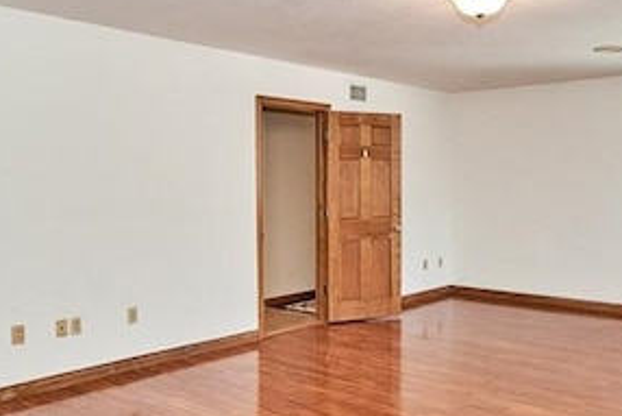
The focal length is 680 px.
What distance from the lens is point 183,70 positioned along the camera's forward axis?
5.22 metres

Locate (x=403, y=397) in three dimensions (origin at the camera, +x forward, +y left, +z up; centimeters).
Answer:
(414, -58, -116)

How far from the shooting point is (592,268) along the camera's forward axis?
6.70 m

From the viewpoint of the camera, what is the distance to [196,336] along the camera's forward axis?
5360mm

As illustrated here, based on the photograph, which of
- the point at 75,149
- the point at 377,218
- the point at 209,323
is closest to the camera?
the point at 75,149

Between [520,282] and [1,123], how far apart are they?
5.29 meters

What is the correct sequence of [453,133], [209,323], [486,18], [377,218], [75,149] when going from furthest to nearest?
1. [453,133]
2. [377,218]
3. [209,323]
4. [75,149]
5. [486,18]

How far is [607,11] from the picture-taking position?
4042 millimetres

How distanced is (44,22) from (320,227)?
2895 millimetres

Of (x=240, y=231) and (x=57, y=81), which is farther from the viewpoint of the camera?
(x=240, y=231)

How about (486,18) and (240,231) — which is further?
(240,231)

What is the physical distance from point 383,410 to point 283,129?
13.8 feet

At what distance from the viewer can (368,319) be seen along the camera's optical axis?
6.45m

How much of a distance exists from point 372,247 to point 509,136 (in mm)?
2144

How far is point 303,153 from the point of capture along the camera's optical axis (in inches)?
304

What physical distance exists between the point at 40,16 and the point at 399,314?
4075 mm

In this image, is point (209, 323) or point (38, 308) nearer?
point (38, 308)

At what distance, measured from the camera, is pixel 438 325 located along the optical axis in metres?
6.17

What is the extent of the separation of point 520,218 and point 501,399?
11.7 ft

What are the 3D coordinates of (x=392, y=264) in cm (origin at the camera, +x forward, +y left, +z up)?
(655, -80, -55)

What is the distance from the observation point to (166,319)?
5.16 metres

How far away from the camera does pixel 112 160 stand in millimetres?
4812

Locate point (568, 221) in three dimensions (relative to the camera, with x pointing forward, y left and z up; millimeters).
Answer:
(6877, -2686, -135)
